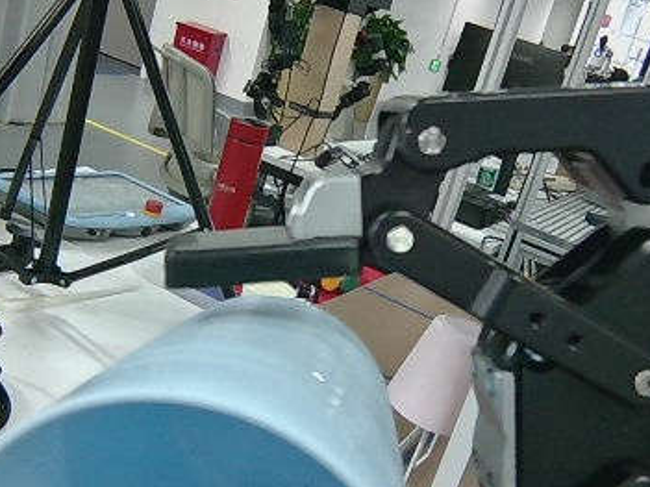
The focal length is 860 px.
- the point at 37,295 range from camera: 109.8 centimetres
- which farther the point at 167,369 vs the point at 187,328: the point at 187,328
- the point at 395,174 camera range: 16.7 centimetres
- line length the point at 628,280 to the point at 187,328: 9.1 centimetres
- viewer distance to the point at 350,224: 16.8 centimetres
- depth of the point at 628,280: 17.5 centimetres
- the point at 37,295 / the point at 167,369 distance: 101.3 centimetres
